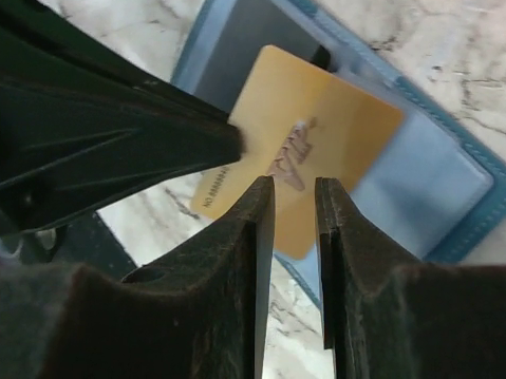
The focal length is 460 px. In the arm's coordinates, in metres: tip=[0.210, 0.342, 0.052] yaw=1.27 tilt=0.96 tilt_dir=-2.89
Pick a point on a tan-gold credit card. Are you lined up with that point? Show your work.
Tan-gold credit card: at (318, 128)
Going straight down, the gripper lands at: (343, 171)
Offset right in the picture ≈ -0.007 m
Offset up in the picture ≈ 0.016 m
Picture right, in the arm's axes = (cos(yaw), sin(yaw)) = (cos(1.27), sin(1.27)) = (0.296, 0.955)
Picture up, in the arm's axes = (-sin(yaw), cos(yaw)) = (-0.955, 0.296)
Move = offset right * picture right + offset up * picture up = -0.007 * (0.296, 0.955) + 0.016 * (-0.955, 0.296) = (-0.017, -0.002) m
New position = tip + move = (0.210, 0.342) + (-0.017, -0.002) = (0.193, 0.340) m
Length of the move = sqrt((-0.017)^2 + (-0.002)^2) = 0.017 m
Lined up (within 0.02 m)? 0.017 < 0.02, so yes
